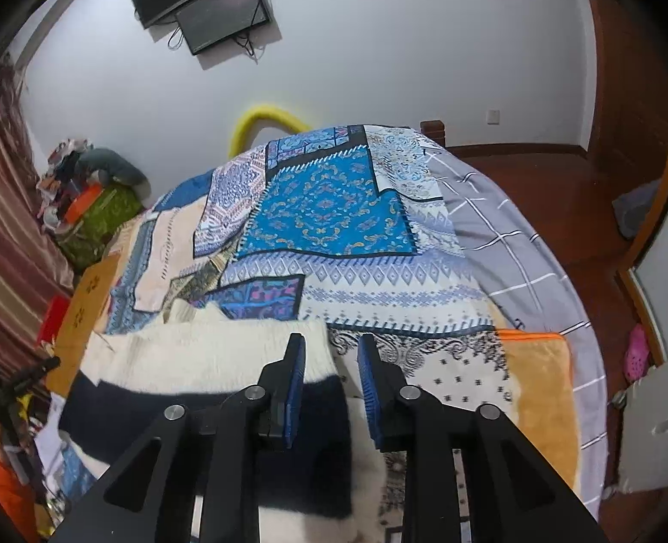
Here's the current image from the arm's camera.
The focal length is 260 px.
Point (266, 108) is at a depth of 113cm.
Point (528, 234) has a depth from the camera of 33cm.
Taking depth into account, point (329, 267) and point (266, 108) are 119cm apart.
